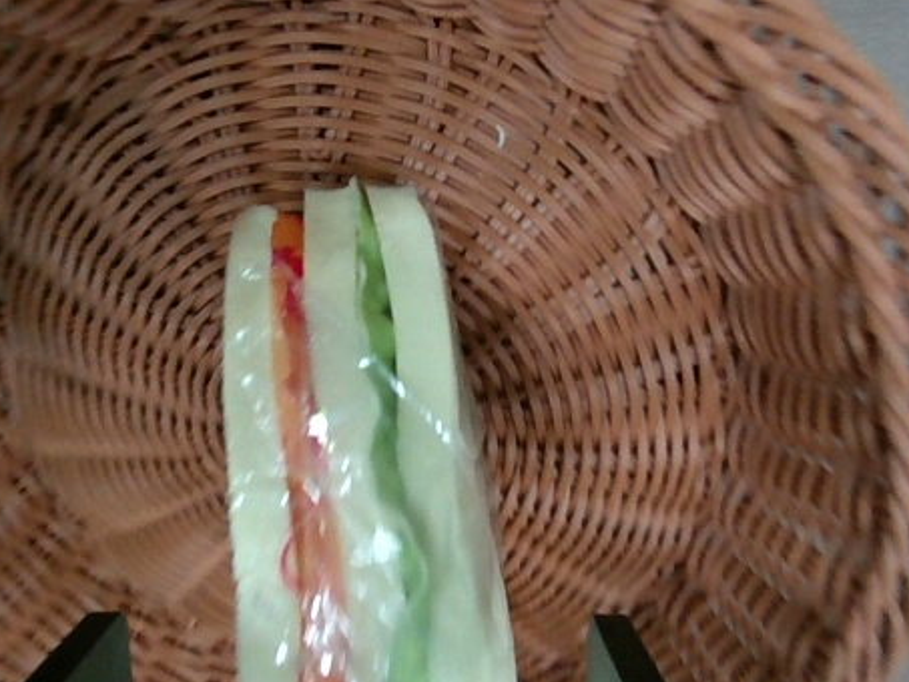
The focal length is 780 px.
> Straight-line distance from the fingertips of the gripper to the basket near 41,85: at most 100 millimetres? Yes or no?
No.
> Which vertical direction in the image takes the gripper toward the sandwich near 370,596, down or up?
Up.
> In comparison with the sandwich near 370,596, is the basket near 41,85 positioned left or right in the photo?
Left.
